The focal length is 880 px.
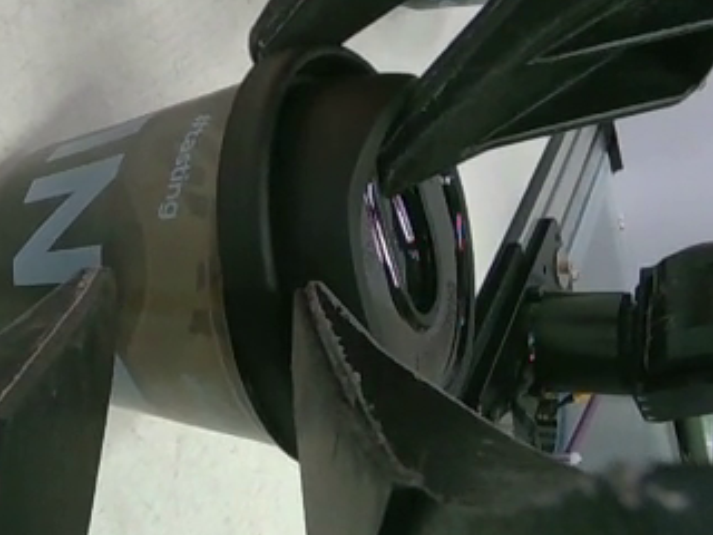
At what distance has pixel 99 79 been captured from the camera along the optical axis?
9.88 inches

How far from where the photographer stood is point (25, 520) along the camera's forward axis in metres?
0.088

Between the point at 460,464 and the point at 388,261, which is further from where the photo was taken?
the point at 388,261

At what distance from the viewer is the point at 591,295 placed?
55.4cm

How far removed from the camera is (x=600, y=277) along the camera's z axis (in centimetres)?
76.2

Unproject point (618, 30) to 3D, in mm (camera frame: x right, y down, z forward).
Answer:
(50, -46, 174)

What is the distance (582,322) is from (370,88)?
0.394 meters

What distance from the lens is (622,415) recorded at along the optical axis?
0.749 m

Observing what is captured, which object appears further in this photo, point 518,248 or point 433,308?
point 518,248

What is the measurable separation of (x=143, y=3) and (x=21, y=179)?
90 mm

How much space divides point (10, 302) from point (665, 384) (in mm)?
390

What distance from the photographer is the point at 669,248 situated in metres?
0.859

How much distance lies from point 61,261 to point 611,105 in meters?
0.122

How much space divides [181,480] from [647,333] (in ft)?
1.060

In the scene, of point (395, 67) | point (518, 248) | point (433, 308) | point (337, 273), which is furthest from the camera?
point (518, 248)

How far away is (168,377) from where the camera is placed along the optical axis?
16.7cm

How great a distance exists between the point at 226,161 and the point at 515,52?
5.6 cm

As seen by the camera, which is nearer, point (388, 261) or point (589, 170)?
point (388, 261)

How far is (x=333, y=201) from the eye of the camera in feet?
0.504

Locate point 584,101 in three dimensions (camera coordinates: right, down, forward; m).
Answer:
(0.048, -0.035, 0.191)

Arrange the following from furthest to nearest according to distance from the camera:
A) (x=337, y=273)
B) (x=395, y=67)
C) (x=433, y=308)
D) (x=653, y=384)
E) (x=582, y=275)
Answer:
(x=582, y=275), (x=653, y=384), (x=395, y=67), (x=433, y=308), (x=337, y=273)

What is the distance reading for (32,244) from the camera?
0.621 ft

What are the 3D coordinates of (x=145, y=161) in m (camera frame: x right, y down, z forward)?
(-0.042, -0.021, 0.172)
